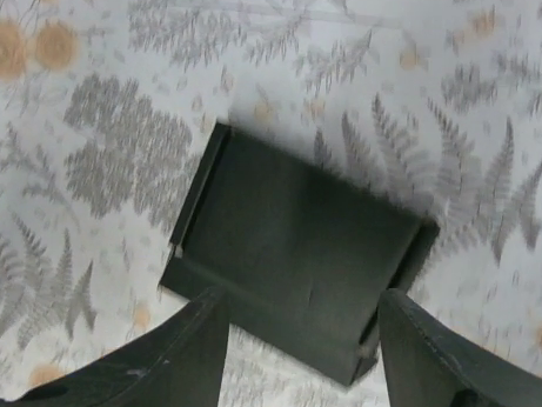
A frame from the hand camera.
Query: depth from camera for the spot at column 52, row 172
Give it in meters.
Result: 0.352
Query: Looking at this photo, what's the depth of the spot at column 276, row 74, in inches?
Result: 11.8
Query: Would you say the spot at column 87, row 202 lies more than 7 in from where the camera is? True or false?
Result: true
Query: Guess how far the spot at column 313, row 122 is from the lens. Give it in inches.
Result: 11.7
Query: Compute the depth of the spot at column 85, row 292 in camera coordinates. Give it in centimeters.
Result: 35.3
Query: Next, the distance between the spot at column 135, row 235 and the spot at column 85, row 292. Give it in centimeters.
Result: 5.8
